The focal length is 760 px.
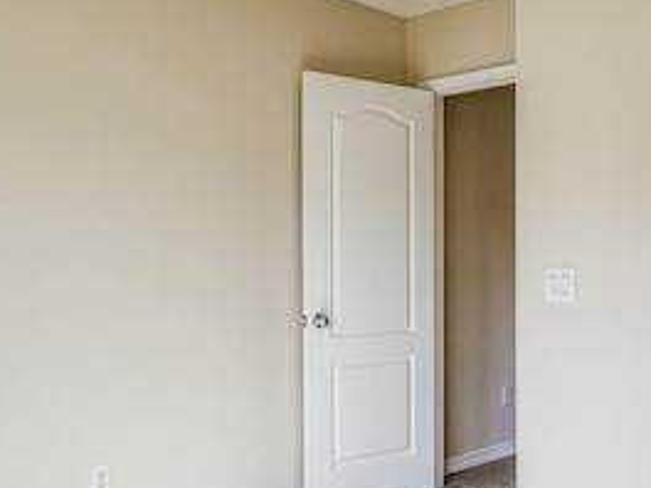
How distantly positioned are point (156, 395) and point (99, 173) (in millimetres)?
922

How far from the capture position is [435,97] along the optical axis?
13.1 ft

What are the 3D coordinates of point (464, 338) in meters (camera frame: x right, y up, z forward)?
(0.83, -0.57, 4.44)

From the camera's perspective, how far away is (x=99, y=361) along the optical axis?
298 centimetres

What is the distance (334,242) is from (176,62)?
1078 millimetres

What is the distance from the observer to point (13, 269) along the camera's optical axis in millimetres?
2785

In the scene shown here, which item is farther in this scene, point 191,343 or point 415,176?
point 415,176

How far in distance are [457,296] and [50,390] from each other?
93.8 inches

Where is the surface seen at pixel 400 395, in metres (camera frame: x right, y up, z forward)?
(0.39, -0.78, 3.84)

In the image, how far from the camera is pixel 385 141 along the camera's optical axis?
3815 millimetres

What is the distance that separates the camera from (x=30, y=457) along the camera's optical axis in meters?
2.80

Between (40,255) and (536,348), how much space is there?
1910 mm

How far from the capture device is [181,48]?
3273mm

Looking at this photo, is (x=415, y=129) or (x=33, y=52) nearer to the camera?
(x=33, y=52)

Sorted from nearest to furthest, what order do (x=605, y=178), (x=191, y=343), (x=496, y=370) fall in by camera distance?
1. (x=605, y=178)
2. (x=191, y=343)
3. (x=496, y=370)

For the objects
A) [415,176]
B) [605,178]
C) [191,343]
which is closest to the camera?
[605,178]

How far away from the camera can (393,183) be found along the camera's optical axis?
3.83 m

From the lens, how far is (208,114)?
3356mm

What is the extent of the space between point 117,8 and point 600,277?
2134mm

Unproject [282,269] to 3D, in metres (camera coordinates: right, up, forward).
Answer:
(-0.20, -0.13, 3.60)

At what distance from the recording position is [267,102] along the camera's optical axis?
11.7 feet

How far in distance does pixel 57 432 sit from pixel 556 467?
1.90 metres

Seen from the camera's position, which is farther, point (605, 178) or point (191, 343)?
point (191, 343)
